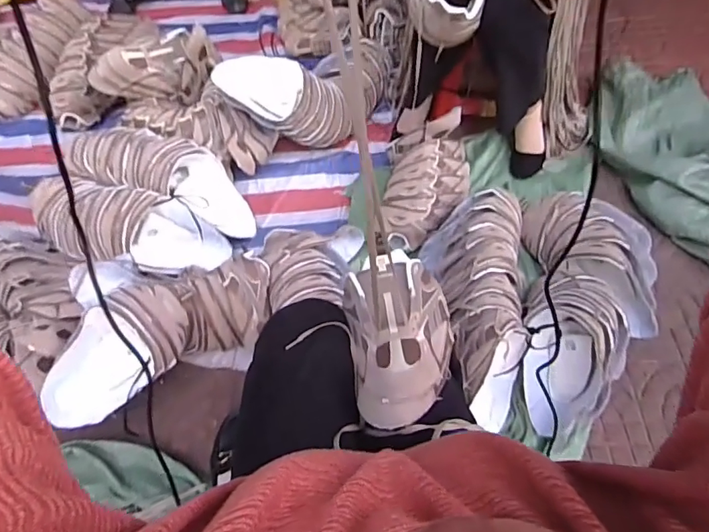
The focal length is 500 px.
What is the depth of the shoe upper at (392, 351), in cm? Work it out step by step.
Edges: (383, 255), (406, 427)
Actual span ≈ 24.0 cm
Apparent span = √((406 - 383)² + (427 - 255)²) = 174 px
Distance = focal length · actual span / apparent span = 500 · 24.0 / 174 = 69.0 cm
